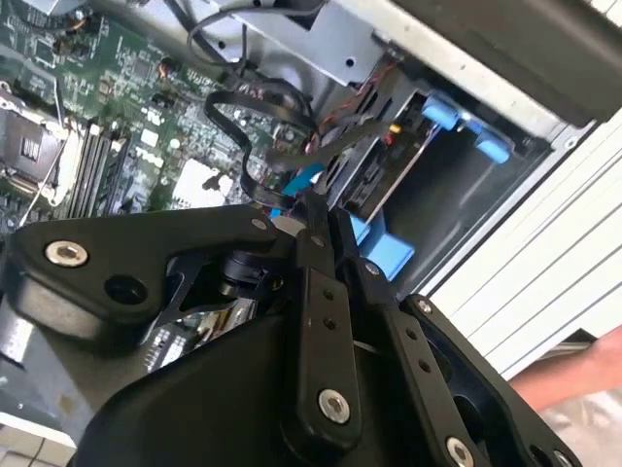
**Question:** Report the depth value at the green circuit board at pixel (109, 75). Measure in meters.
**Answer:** 0.321 meters

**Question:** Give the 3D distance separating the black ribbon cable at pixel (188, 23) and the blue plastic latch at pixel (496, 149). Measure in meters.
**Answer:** 0.254 meters

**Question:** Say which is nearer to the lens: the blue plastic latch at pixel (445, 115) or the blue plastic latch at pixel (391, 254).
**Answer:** the blue plastic latch at pixel (445, 115)

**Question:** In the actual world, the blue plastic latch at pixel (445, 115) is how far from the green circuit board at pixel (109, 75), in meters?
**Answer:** 0.283 meters

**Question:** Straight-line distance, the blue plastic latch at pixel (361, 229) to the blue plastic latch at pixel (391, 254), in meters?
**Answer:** 0.025 meters

